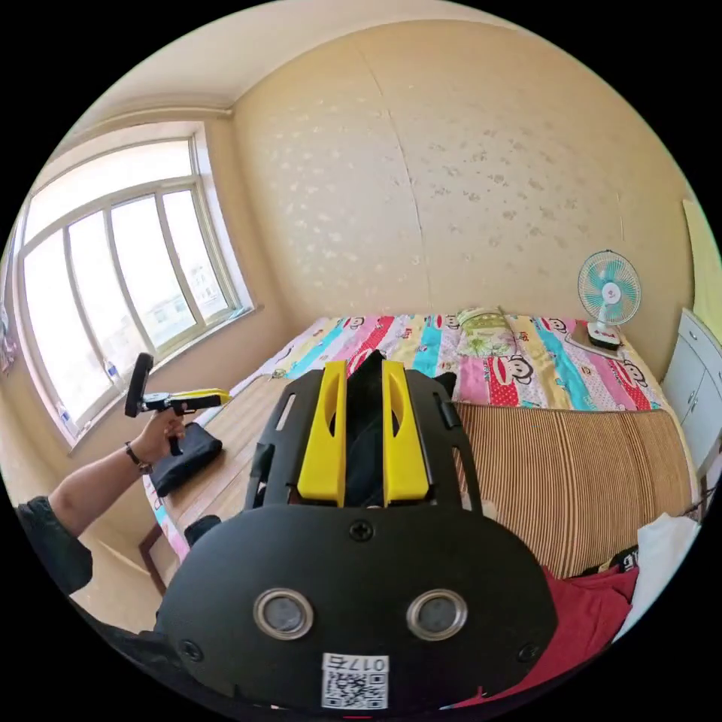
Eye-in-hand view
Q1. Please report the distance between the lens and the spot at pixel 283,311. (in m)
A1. 1.954

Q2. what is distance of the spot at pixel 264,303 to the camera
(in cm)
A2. 176.9

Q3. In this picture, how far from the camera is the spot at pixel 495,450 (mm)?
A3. 505

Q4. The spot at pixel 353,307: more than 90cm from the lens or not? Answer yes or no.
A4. Yes

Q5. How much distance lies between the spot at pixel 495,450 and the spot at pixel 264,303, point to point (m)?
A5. 1.977

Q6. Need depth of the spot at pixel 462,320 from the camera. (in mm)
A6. 1152

